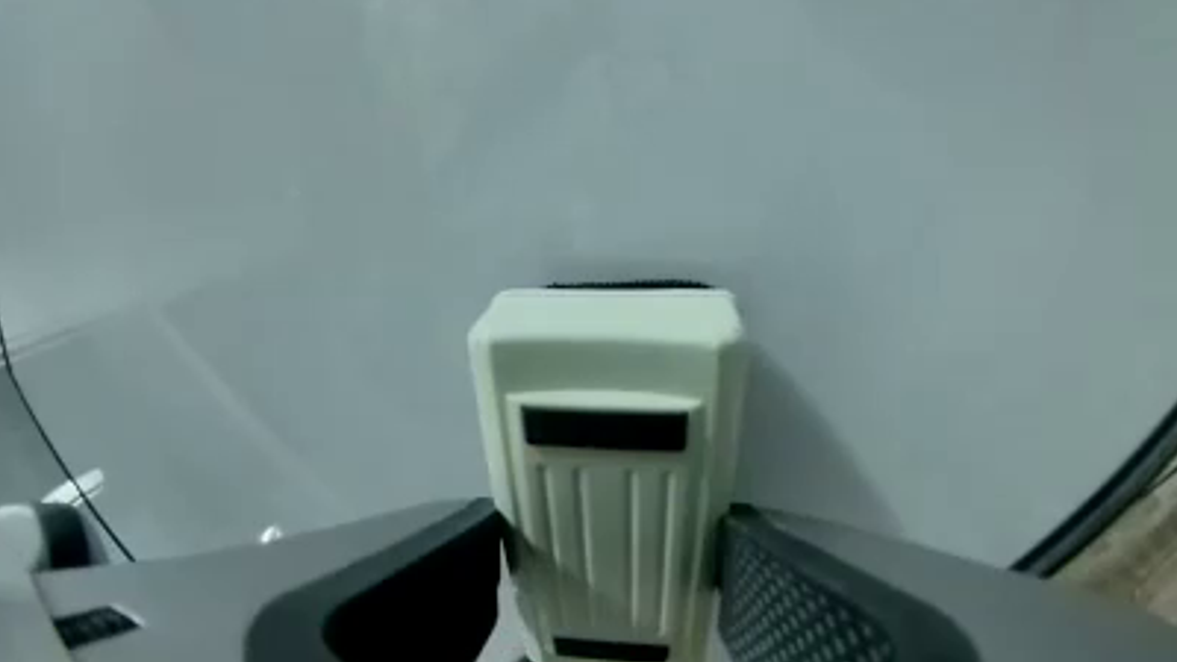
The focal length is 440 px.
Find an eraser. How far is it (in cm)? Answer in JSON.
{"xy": [604, 463], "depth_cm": 9.1}
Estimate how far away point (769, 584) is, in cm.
7.7
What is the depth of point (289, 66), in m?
0.111
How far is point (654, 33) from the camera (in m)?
0.092
